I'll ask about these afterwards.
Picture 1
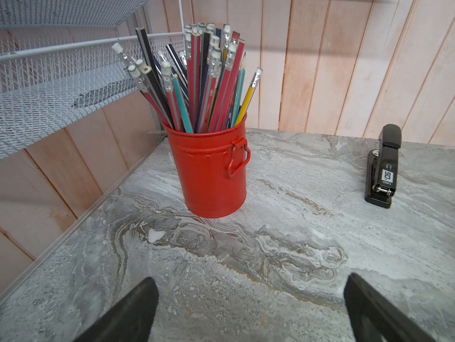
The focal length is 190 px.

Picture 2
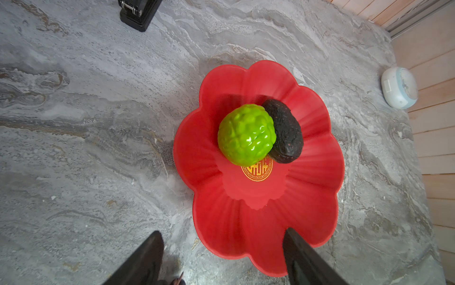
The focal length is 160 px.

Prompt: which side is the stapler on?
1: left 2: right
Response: 1: left

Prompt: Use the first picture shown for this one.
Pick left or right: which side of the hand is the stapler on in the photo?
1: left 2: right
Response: 2: right

